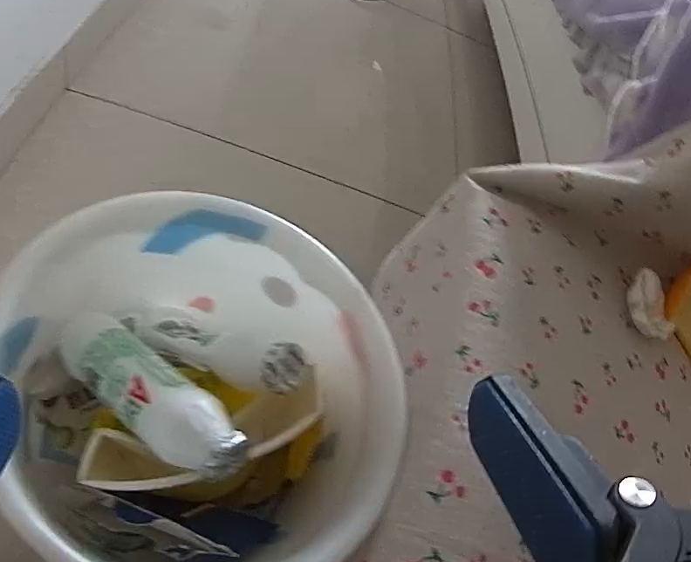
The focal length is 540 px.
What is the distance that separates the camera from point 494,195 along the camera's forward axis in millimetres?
314

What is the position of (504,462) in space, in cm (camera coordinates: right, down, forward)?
(3.1, 3.4, 9.6)

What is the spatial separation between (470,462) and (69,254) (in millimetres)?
198

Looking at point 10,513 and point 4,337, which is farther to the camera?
point 4,337

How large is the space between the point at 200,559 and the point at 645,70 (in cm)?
42.9

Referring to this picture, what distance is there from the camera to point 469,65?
1035 mm

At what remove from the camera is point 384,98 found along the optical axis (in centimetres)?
86.4

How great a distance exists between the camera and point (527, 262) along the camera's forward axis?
29.3 centimetres

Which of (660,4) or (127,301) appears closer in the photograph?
(127,301)

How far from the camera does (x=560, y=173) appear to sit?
0.998 ft

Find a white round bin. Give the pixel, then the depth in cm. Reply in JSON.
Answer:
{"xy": [361, 494], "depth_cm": 21.6}

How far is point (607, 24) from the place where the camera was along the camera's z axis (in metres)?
0.463

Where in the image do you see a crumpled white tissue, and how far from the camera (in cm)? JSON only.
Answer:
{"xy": [649, 301], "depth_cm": 30.0}

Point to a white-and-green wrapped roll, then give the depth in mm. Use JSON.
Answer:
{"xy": [152, 394], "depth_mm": 218}

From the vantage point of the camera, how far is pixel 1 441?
0.279ft

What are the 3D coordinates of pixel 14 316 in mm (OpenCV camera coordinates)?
(-133, 17, 189)

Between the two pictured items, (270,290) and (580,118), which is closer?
(270,290)

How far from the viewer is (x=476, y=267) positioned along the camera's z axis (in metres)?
0.276

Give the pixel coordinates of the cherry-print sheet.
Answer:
(527, 555)

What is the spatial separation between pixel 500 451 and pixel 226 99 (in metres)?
0.715
